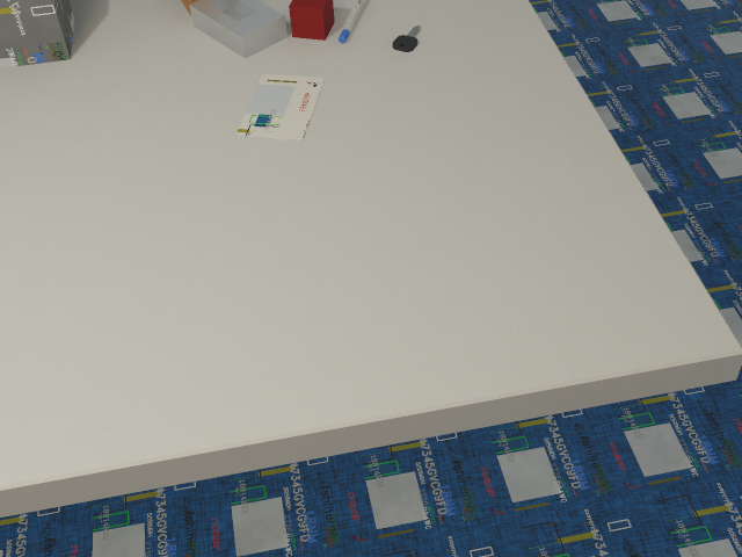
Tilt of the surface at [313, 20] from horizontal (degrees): 90
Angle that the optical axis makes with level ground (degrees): 46
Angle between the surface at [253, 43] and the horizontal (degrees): 90
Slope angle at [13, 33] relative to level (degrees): 90
